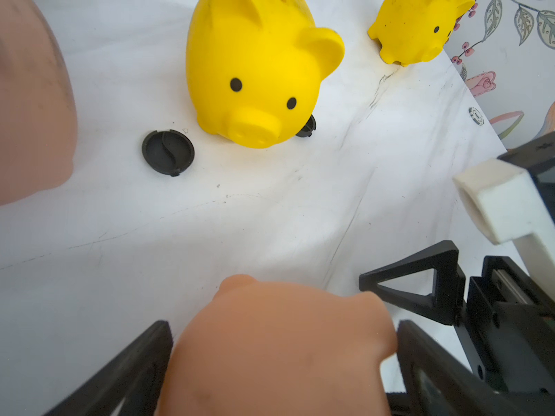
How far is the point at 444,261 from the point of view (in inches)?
6.61

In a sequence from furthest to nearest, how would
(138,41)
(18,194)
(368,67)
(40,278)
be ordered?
(368,67)
(138,41)
(40,278)
(18,194)

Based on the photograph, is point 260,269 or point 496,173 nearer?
point 496,173

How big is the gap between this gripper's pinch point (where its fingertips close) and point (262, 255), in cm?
9.2

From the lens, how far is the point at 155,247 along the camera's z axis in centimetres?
15.9

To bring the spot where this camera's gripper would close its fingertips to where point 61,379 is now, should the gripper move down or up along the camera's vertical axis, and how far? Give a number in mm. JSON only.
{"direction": "down", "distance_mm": 33}

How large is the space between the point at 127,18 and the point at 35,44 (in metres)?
0.150

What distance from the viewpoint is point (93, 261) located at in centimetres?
14.4

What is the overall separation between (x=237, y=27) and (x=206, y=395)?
0.155 m

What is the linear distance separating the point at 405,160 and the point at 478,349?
8.72 inches

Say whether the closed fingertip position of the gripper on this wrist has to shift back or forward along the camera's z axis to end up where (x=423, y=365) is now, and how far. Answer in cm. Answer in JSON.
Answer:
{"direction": "back", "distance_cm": 1.7}

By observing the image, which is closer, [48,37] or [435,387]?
[435,387]

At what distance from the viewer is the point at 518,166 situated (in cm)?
8.7

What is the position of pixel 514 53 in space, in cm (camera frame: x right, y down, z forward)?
(50.7, -30.9, 47.2)

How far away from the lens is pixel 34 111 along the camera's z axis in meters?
0.095

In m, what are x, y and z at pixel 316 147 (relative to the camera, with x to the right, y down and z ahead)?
(0.042, -0.061, 0.249)

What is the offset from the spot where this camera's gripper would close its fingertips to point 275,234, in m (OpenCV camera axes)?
(-0.004, -0.028, 0.101)

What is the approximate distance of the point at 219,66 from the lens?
5.32 inches

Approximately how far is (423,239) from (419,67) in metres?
0.339

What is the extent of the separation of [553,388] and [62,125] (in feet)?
0.776

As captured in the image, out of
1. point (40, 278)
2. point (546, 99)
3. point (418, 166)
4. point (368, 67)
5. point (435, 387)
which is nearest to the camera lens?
point (435, 387)

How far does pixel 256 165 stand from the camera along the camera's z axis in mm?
212

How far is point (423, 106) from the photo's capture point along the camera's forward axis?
381 millimetres

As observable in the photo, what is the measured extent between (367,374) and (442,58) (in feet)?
2.100

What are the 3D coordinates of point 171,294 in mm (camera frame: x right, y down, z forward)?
(-68, 52, 154)

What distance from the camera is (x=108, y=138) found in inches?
6.69
